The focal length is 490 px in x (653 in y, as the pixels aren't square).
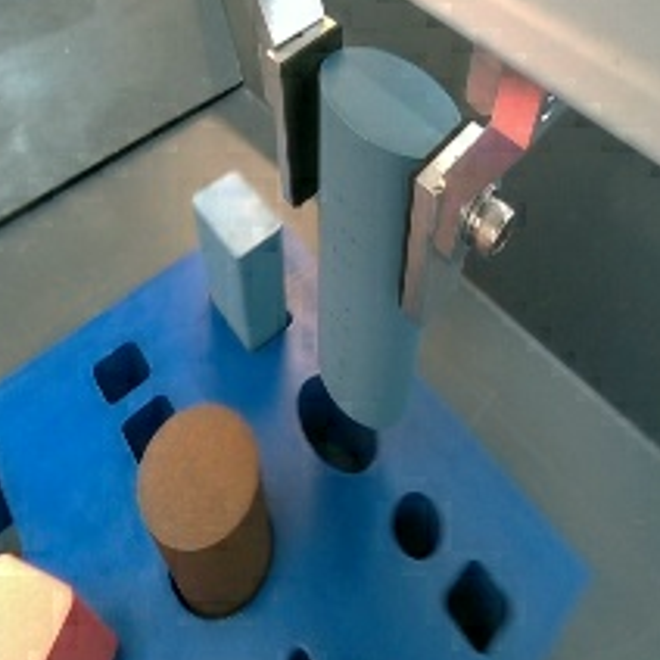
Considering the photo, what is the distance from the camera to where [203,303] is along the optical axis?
0.868ft

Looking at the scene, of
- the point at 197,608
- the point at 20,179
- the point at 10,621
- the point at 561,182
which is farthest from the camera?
the point at 20,179

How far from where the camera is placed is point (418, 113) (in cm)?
12.6

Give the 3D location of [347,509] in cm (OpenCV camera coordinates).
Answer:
(0.8, 5.9, 21.2)

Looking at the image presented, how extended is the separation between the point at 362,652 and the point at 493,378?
0.166 meters

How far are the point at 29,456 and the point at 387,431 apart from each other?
16.3cm

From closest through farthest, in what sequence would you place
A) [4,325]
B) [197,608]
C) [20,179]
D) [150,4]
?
[197,608], [4,325], [20,179], [150,4]

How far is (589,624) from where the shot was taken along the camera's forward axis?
0.772 feet

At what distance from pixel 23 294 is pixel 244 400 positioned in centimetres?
19.6

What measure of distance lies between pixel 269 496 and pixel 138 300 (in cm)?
11.4

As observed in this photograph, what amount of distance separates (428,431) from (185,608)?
120mm

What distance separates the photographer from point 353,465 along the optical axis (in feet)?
0.892

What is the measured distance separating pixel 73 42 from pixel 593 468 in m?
0.438

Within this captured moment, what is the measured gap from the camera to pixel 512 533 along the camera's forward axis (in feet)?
0.678

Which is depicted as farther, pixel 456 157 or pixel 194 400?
pixel 194 400

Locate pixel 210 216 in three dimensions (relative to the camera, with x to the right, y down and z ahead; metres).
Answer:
(-0.055, -0.039, 0.223)

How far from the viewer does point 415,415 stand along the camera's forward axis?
234 mm

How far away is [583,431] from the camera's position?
28.7cm

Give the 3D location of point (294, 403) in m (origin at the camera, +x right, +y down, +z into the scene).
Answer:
(-0.017, 0.027, 0.236)

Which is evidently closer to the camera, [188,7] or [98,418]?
[98,418]

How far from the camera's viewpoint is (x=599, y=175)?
0.871 feet

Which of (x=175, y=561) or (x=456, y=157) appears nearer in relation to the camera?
(x=456, y=157)

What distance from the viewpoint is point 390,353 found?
0.163m
